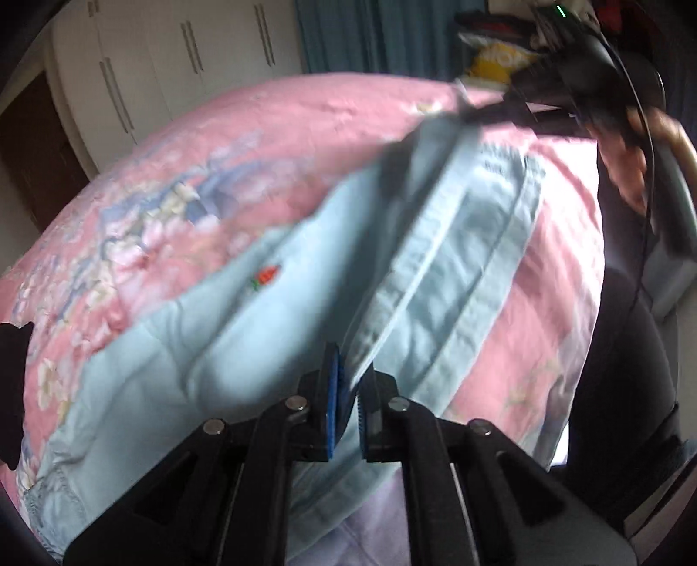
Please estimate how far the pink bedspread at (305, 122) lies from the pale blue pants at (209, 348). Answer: approximately 0.421 metres
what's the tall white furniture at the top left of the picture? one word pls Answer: Wardrobe
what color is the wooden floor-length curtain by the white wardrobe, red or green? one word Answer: Blue
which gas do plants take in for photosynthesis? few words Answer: Carbon dioxide
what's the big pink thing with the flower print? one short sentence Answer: It's a floral bedspread.
